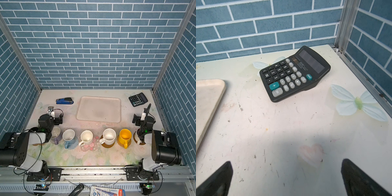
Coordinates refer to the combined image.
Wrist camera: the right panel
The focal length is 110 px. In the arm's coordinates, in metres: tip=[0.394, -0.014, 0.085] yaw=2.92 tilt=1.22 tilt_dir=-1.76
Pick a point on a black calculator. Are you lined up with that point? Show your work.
Black calculator: at (295, 74)
Where the gripper would land if lowered vertically: (289, 183)
Gap right in the picture ≈ 0.023 m
Gap up in the picture ≈ 0.196 m
Picture right, in the arm's axes = (cos(yaw), sin(yaw)) = (cos(2.92), sin(2.92)) = (-0.976, 0.220)
Picture up, in the arm's axes = (-sin(yaw), cos(yaw)) = (-0.220, -0.976)
Move = gap right × picture right + gap up × picture up = 0.023 × (-0.976, 0.220) + 0.196 × (-0.220, -0.976) = (-0.066, -0.186) m
Target = tip + move = (0.394, -0.014) + (-0.066, -0.186) = (0.328, -0.200) m
Distance to move = √((-0.066)² + (-0.186)²) = 0.197 m
Lined up (within 0.02 m)? 0.197 ≥ 0.02, so no
